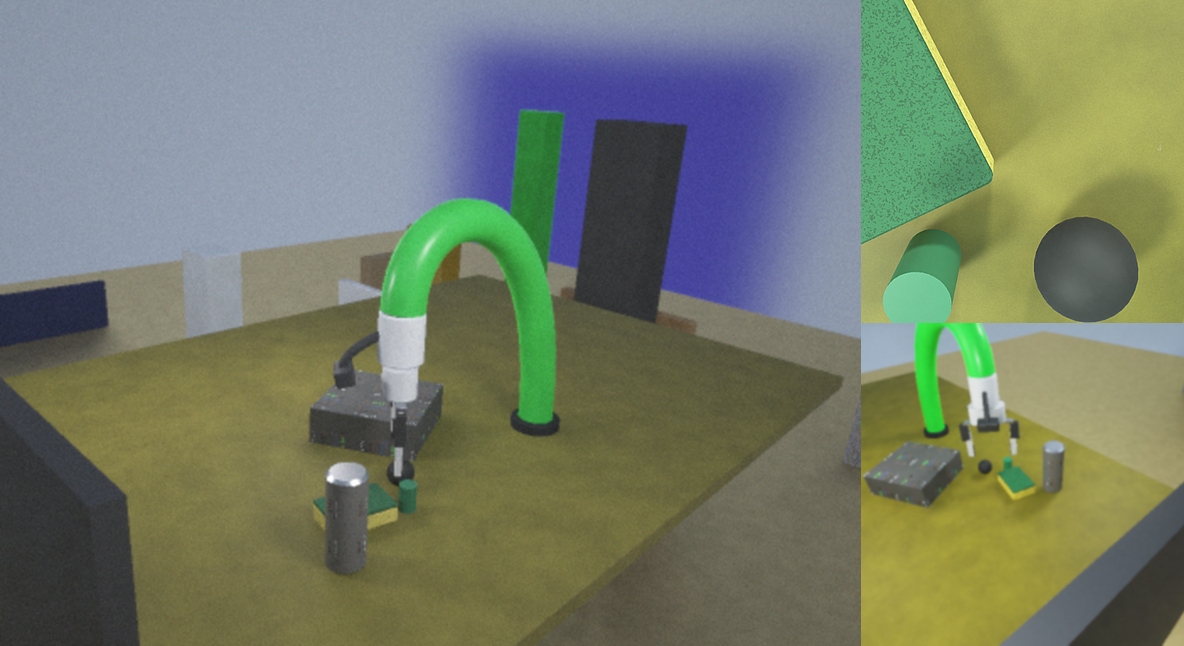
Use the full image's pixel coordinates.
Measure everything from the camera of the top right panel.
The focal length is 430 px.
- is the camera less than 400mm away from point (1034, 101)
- yep
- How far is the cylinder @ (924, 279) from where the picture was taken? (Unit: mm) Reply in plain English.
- The cylinder @ (924, 279) sits 158mm from the camera.
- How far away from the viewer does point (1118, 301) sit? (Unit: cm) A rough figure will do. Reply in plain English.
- Along the camera's viewing axis, point (1118, 301) is 16cm out.
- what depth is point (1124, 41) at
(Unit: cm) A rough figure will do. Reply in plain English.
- Point (1124, 41) is at a depth of 18cm.
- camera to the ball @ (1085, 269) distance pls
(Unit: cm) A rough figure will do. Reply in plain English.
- In this image, the depth of the ball @ (1085, 269) is roughly 16cm.
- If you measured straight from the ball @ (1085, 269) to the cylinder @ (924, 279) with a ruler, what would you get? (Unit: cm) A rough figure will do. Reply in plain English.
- Taking depth into account, the ball @ (1085, 269) and the cylinder @ (924, 279) are 6cm apart.
